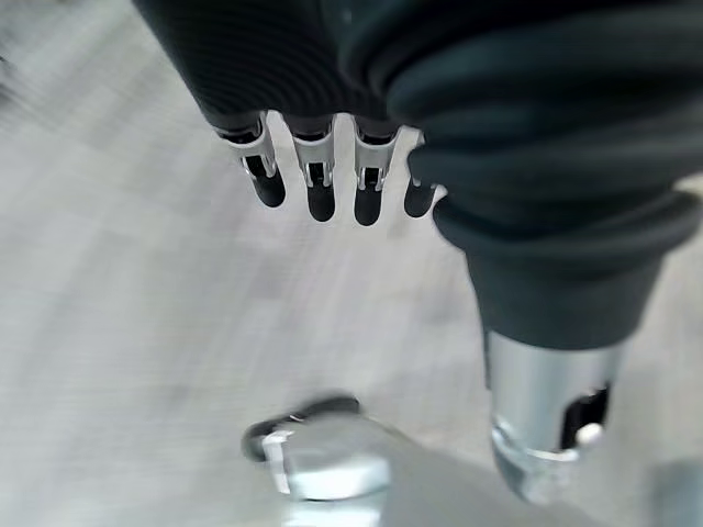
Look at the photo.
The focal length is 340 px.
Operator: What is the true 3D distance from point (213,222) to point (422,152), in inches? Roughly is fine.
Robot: 25 inches.
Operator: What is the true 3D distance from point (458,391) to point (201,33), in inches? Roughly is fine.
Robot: 24 inches.
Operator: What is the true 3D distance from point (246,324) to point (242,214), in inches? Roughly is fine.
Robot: 8 inches.
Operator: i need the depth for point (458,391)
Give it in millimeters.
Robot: 586 millimeters.
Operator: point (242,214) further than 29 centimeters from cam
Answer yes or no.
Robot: Yes.
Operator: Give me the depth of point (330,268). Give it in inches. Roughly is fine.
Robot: 25 inches.
